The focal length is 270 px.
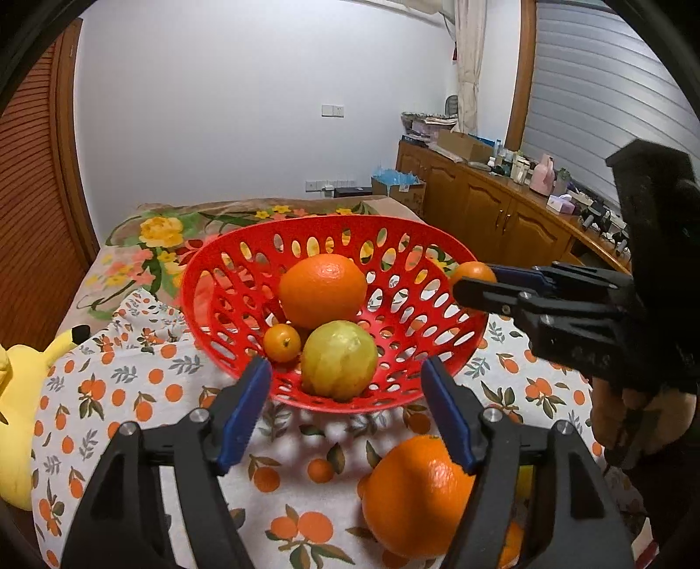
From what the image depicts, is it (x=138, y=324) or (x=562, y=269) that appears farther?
(x=138, y=324)

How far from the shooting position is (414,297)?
0.277 meters

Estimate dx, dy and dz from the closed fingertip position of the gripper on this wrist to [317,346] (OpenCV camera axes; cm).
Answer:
(-2.3, 0.7, 6.6)

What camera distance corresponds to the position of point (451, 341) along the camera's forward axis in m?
0.201

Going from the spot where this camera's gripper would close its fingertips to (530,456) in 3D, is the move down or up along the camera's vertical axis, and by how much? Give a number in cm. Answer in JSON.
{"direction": "down", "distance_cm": 1.7}

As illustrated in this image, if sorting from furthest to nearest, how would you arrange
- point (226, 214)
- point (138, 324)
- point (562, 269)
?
point (226, 214)
point (138, 324)
point (562, 269)

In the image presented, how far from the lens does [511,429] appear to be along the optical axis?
0.063 metres

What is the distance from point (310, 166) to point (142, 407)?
2.022 meters

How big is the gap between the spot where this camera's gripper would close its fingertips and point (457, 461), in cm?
7.6

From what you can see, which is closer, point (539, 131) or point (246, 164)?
point (539, 131)

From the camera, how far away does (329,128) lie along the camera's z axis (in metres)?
1.739

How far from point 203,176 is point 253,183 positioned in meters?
0.400

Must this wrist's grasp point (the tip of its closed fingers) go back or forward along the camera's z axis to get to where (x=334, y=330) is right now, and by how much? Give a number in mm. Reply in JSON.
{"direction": "forward", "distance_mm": 73}

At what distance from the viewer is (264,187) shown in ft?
6.148

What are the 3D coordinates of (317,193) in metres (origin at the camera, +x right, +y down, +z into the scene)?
(-0.246, -0.778, 2.053)

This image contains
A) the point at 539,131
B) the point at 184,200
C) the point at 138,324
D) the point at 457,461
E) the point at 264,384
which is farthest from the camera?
the point at 184,200

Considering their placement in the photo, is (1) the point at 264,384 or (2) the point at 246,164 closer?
(1) the point at 264,384

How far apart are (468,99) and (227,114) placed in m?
1.724

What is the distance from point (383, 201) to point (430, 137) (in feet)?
2.778

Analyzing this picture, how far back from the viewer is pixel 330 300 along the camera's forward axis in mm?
243

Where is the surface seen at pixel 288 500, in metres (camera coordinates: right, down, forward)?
(-0.044, 0.155, 0.150)

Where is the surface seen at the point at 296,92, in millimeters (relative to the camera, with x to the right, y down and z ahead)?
(-360, -1383, 1472)

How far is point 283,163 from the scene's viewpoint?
71.22 inches

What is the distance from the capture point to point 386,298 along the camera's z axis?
0.302 m

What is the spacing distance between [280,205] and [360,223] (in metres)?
0.990

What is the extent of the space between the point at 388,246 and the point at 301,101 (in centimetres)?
181.4

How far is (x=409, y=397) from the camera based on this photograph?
0.468ft
